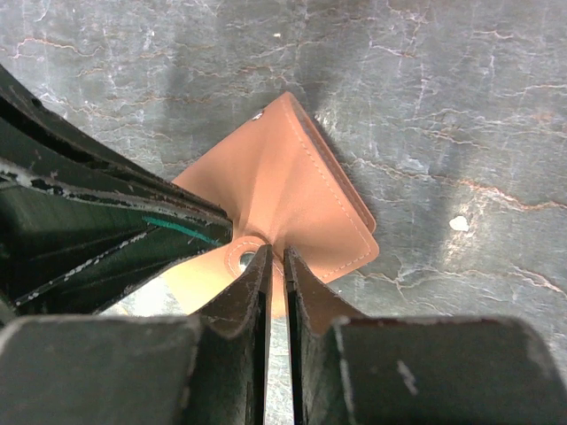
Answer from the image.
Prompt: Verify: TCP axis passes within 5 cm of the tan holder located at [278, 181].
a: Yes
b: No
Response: a

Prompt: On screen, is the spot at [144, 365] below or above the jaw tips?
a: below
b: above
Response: a

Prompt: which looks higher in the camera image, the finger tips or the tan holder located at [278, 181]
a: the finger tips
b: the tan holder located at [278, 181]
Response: b

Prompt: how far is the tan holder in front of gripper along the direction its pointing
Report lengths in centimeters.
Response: 2.4 cm.

